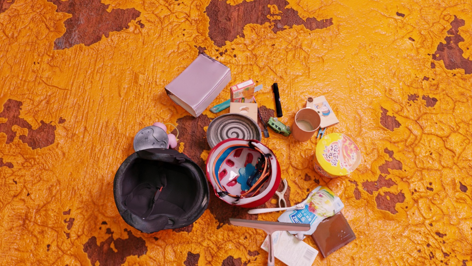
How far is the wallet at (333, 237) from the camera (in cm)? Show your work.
Endpoints: (316, 244), (348, 223)
True span ≈ 11.8 cm
Span in the image = √((348 - 316)² + (244 - 223)²) = 38 px
Focal length ≈ 340 px
Depth = focal length × true span / span in the image = 340 × 11.8 / 38 = 105.6 cm
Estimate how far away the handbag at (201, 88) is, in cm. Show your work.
Endpoints: (219, 61), (179, 105)
True span ≈ 20.8 cm
Span in the image = √((219 - 179)² + (105 - 61)²) = 59 px
Depth = focal length × true span / span in the image = 340 × 20.8 / 59 = 119.9 cm
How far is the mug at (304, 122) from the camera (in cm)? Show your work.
Endpoints: (306, 107), (306, 141)
True span ≈ 11.4 cm
Span in the image = 141 - 107 = 34 px
Depth = focal length × true span / span in the image = 340 × 11.4 / 34 = 114.0 cm
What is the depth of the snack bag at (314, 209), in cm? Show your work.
Endpoints: (288, 231), (334, 194)
True span ≈ 18.5 cm
Span in the image = √((334 - 288)² + (231 - 194)²) = 59 px
Depth = focal length × true span / span in the image = 340 × 18.5 / 59 = 106.6 cm
